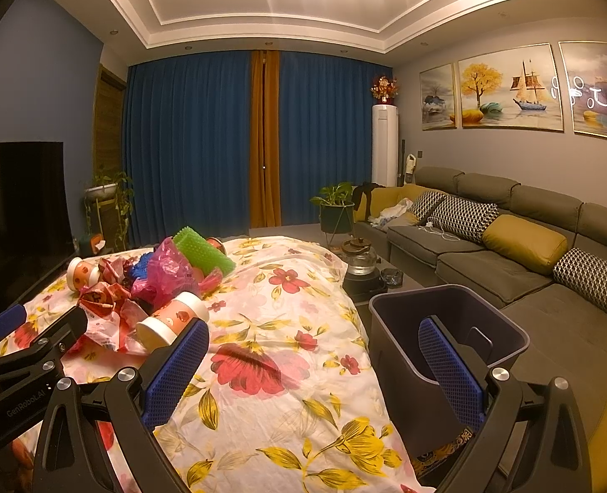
How far does the camera sit from the surface at [396, 317]? Report lengths in millimetres. Number only.
Answer: 438
Work out how much farther the surface at [323, 222] lies from the camera than the surface at [286, 331] does. Report lengths in millimetres. Number only.
Answer: 1020
In this picture, how far from the camera is the surface at [280, 276]? Report lengths in millimetres. Number only.
Answer: 444
Next, the distance between the surface at [280, 276] and the surface at [106, 169]. Report lengths in millimetres. Number only.
Answer: 2763
Distance of the surface at [389, 150] from the lens? Report lengths in millimetres. Number only.
Answer: 3016
Which one's nearer, the surface at [182, 292] or the surface at [106, 169]?
Answer: surface at [182, 292]
